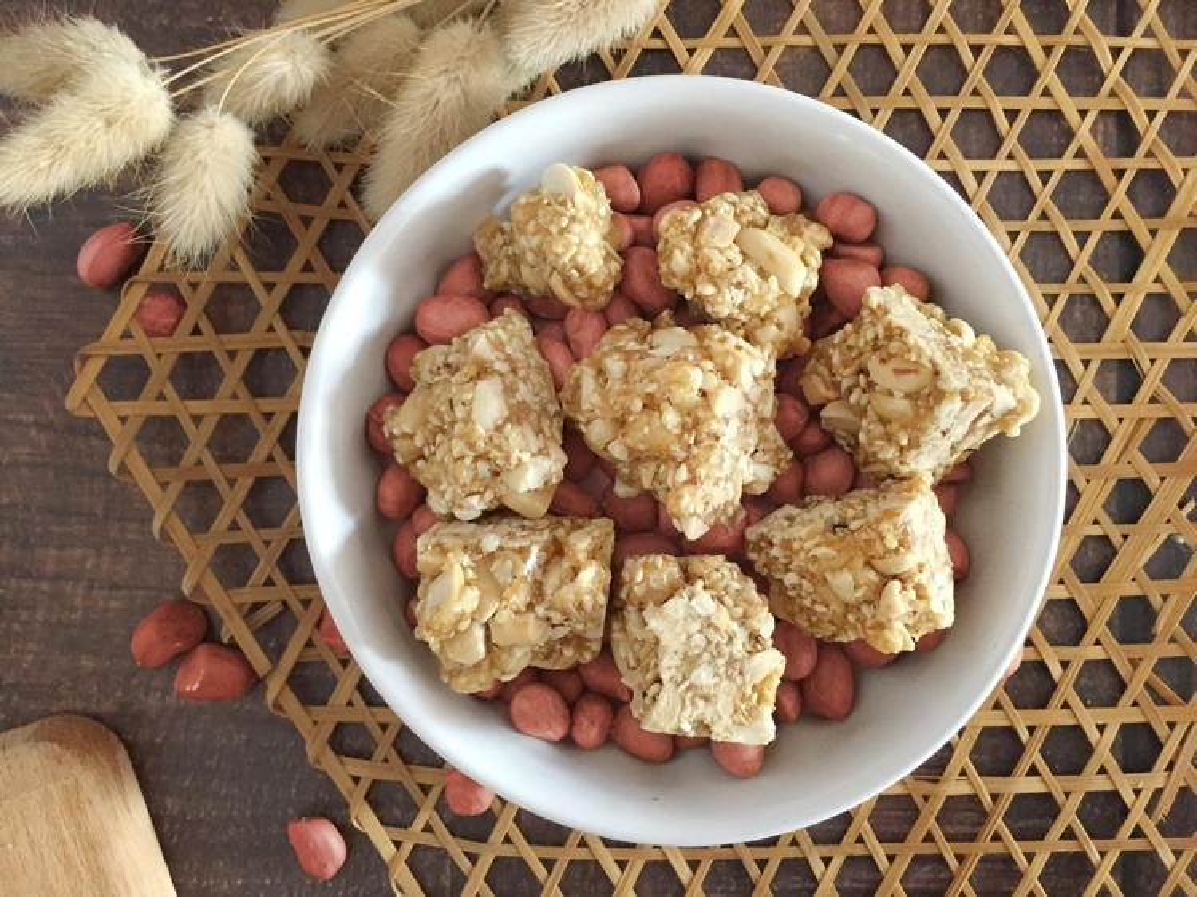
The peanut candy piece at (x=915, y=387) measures 3.3 centimetres across.
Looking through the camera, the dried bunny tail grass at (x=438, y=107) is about 31.7 centimetres away.
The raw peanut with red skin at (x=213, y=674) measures 1.2 centimetres across.
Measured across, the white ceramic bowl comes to 15.0 centimetres.
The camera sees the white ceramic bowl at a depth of 31.4 centimetres.
